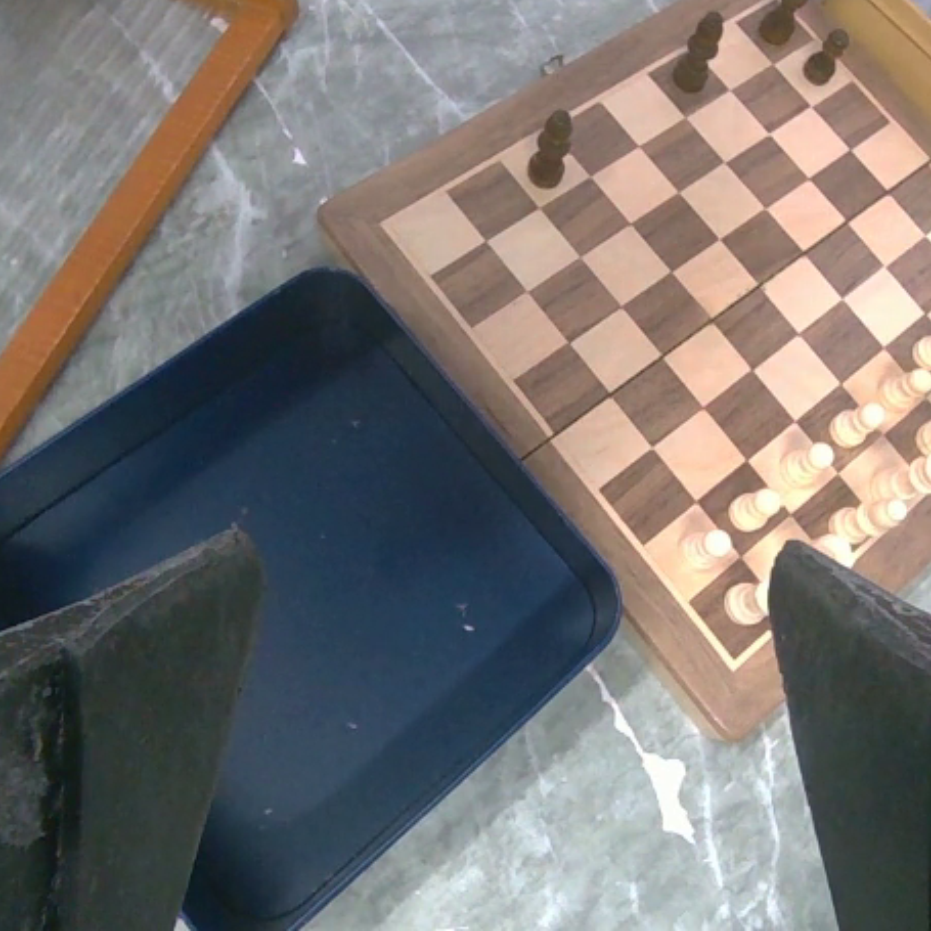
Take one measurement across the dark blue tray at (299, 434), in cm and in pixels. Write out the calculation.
True size ≈ 19.8 cm
Edge pixels: (127, 390), (439, 798)
Size in pixels = sqrt((439 - 127)^2 + (798 - 390)^2) = 514 px
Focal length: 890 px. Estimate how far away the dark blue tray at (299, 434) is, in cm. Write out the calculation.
Distance from the camera = focal length * true size / size in pixels = 890 * 19.8 / 514 = 34.3 cm
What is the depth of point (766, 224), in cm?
42.1
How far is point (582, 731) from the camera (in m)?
0.37
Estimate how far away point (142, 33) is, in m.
0.42
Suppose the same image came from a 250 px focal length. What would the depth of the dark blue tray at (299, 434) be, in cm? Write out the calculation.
Distance from the camera = focal length * true size / size in pixels = 250 * 19.8 / 514 = 9.6 cm
